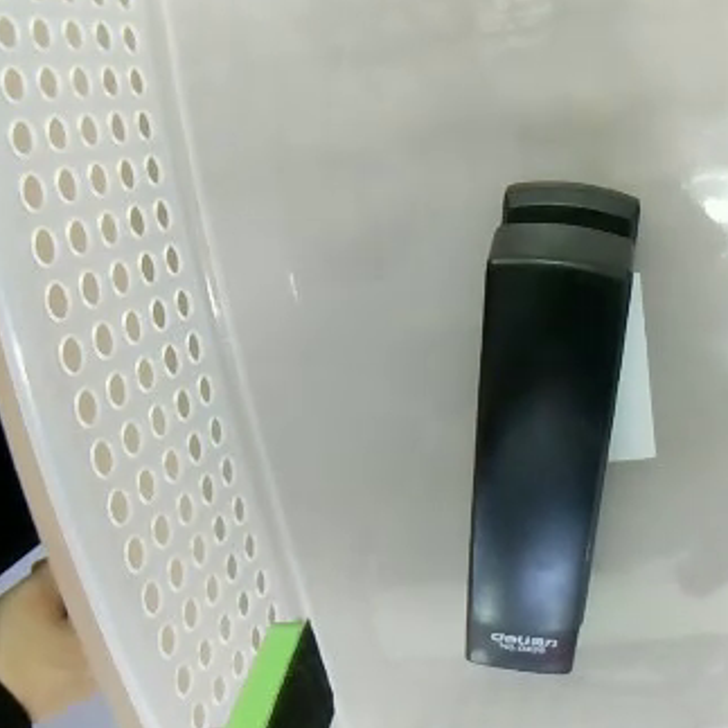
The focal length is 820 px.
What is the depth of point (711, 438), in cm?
21.1
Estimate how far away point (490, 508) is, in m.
0.176
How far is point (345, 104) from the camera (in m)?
0.196
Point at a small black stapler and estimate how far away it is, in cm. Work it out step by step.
Location: (548, 429)
Opposite edges: (476, 423), (611, 431)
Size in pixels = √((611 - 476)² + (431 - 423)²) = 135 px
Actual size ≈ 2.8 cm
Depth = focal length × actual size / size in pixels = 820 × 2.8 / 135 = 17.0 cm
